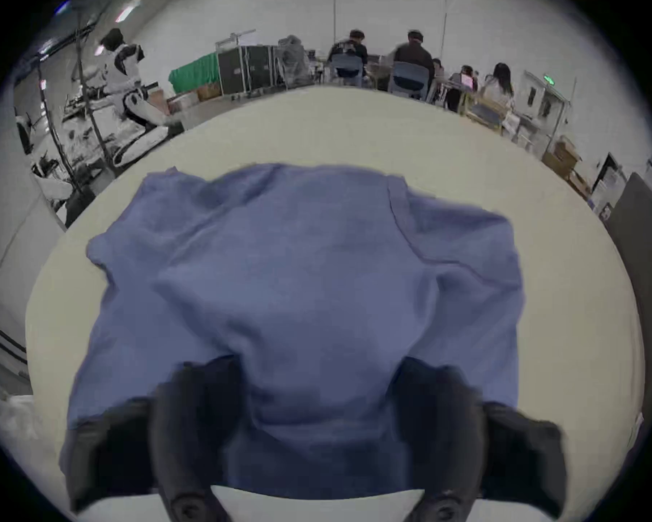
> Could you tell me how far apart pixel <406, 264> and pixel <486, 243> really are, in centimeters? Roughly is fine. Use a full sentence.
The vector from pixel <406, 264> to pixel <486, 243> has a length of 9 centimeters.
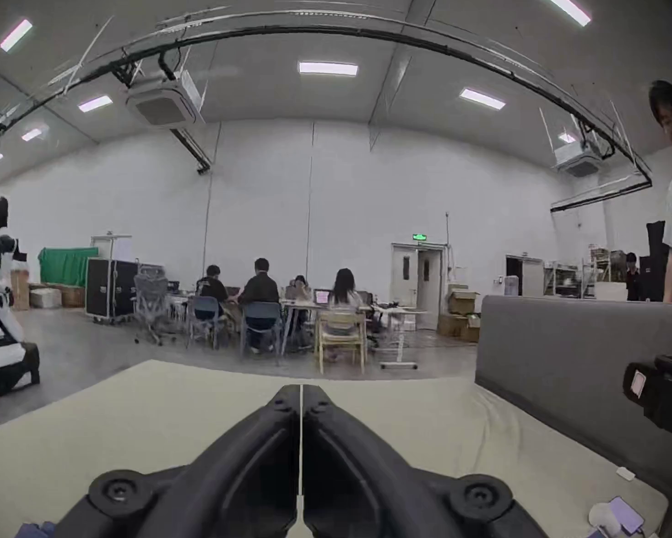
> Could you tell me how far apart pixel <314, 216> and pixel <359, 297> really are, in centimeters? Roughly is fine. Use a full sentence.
The vector from pixel <314, 216> to pixel <359, 297> has a length of 365 centimeters.
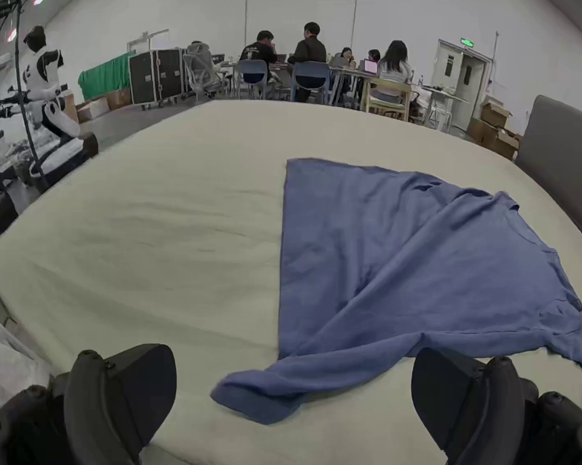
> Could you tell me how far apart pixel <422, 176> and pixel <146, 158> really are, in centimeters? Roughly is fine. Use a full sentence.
The vector from pixel <422, 176> to pixel <146, 158> has a length of 74 centimeters.
